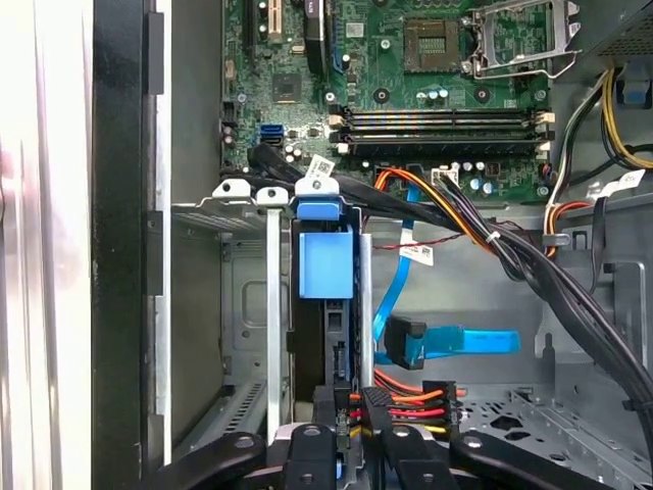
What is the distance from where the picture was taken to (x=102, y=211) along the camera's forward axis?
14.5 cm

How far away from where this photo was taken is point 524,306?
1.021ft

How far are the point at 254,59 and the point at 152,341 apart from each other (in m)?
0.235

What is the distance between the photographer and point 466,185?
0.297m

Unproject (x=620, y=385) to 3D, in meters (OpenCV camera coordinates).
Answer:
(0.139, 0.064, 0.187)

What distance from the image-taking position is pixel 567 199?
30.4 cm

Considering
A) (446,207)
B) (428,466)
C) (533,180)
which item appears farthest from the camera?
(533,180)

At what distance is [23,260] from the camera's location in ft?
1.066

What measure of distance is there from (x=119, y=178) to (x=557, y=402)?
12.46 inches

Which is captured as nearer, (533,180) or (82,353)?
(533,180)

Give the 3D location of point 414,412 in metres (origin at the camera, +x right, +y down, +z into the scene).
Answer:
(0.037, 0.067, 0.165)

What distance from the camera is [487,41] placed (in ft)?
0.965

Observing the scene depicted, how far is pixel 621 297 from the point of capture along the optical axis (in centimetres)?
28.3

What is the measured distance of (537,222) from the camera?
30.0 centimetres

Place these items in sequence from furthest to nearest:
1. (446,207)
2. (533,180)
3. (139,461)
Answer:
(533,180)
(446,207)
(139,461)

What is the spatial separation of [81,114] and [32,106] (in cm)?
4.1

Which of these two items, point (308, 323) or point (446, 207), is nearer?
point (308, 323)

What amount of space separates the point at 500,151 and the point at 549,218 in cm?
5.8

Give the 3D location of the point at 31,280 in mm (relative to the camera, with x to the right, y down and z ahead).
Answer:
(-237, 25, 324)

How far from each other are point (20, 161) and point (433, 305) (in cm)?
35.1

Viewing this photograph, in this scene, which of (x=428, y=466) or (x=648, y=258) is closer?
(x=428, y=466)

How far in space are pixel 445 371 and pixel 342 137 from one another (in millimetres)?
193

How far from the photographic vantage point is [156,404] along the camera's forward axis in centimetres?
14.9
